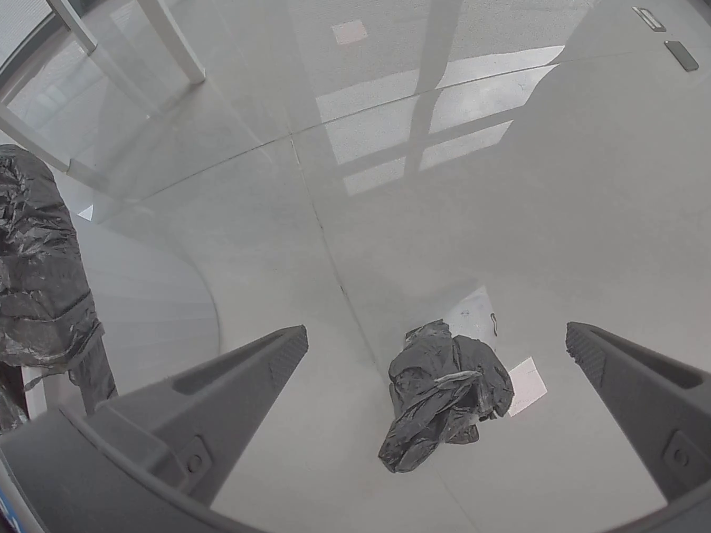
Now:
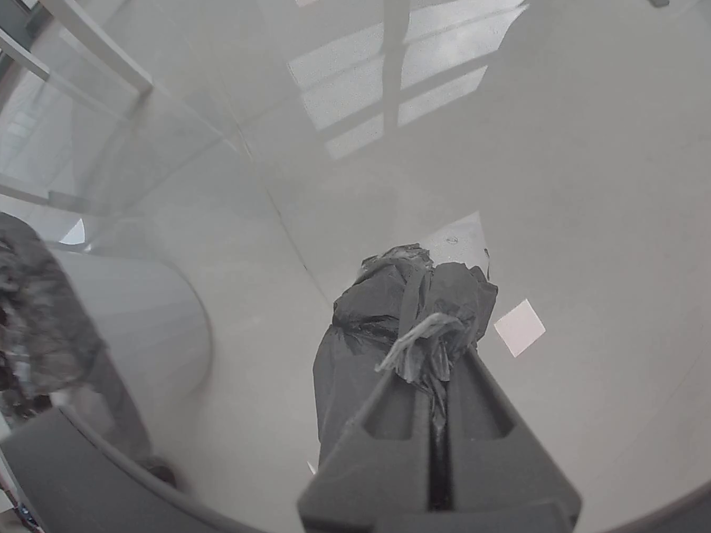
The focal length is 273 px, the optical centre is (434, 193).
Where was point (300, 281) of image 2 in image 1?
[336, 300]
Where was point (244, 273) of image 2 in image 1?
[274, 283]
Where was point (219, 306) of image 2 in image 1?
[238, 315]
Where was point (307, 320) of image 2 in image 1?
[337, 345]
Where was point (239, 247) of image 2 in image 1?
[273, 255]
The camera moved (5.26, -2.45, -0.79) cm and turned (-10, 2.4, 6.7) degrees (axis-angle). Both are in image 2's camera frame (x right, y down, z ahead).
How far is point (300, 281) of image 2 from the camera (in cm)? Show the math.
In image 1: (336, 300)
Lens distortion: too large to triangulate
Depth by eye ≈ 29.7 cm
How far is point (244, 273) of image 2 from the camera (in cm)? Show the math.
In image 1: (274, 283)
Lens distortion: too large to triangulate
Depth by eye ≈ 28.7 cm
